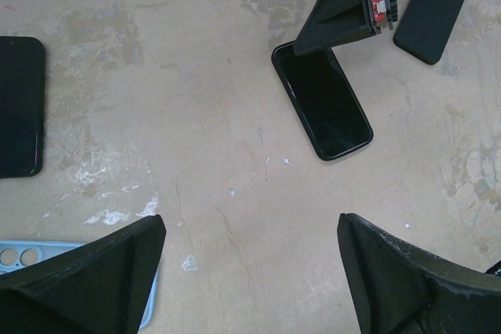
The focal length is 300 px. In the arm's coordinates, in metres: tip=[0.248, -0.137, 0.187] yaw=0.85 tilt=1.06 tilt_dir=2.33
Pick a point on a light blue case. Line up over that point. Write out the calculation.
Light blue case: at (49, 248)
Where the gripper would land: (232, 230)
Error right in the picture ≈ -0.173 m
Error up in the picture ≈ -0.019 m
Picture right, in the arm's axes = (cos(yaw), sin(yaw)) = (cos(0.85), sin(0.85)) = (0.660, 0.751)
Picture up, in the arm's axes = (-sin(yaw), cos(yaw)) = (-0.751, 0.660)
Move = error right * picture right + error up * picture up = -0.173 * (0.660, 0.751) + (-0.019) * (-0.751, 0.660) = (-0.100, -0.142) m
Target = tip + move = (0.248, -0.137) + (-0.100, -0.142) = (0.148, -0.279) m
Length of the move = sqrt((-0.100)^2 + (-0.142)^2) = 0.174 m
Lined up already (within 0.02 m)? 0.174 >= 0.02, so no
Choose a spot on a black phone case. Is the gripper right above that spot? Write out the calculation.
Black phone case: at (428, 21)
Where the gripper would land: (232, 230)
Error right in the picture ≈ 0.262 m
Error up in the picture ≈ 0.283 m
Picture right, in the arm's axes = (cos(yaw), sin(yaw)) = (cos(0.85), sin(0.85)) = (0.660, 0.751)
Picture up, in the arm's axes = (-sin(yaw), cos(yaw)) = (-0.751, 0.660)
Move = error right * picture right + error up * picture up = 0.262 * (0.660, 0.751) + 0.283 * (-0.751, 0.660) = (-0.040, 0.384) m
Target = tip + move = (0.248, -0.137) + (-0.040, 0.384) = (0.208, 0.247) m
Length of the move = sqrt((-0.040)^2 + 0.384^2) = 0.386 m
Lined up (within 0.02 m)? 0.386 >= 0.02, so no
